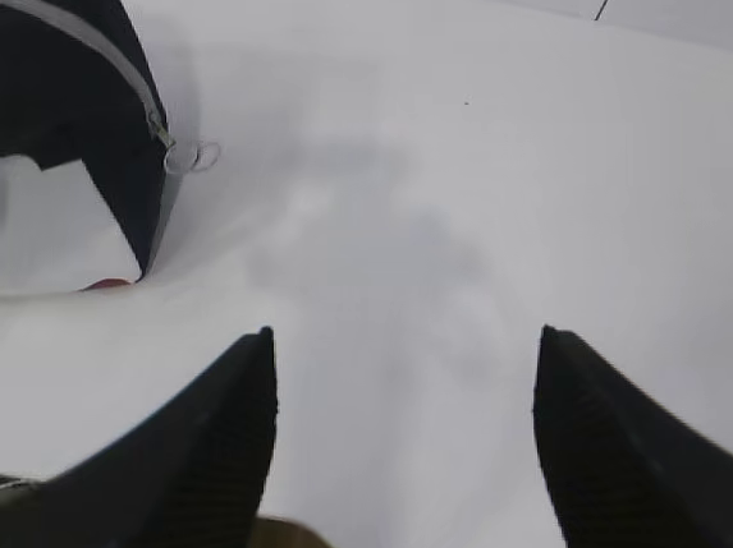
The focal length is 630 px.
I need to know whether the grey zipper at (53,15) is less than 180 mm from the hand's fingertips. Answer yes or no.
no
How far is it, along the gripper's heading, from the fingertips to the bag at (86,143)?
264 mm
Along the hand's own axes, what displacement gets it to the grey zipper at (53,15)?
177 mm left, 45 mm up and 251 mm forward
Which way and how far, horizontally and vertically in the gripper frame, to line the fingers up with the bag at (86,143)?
181 mm left and 26 mm down
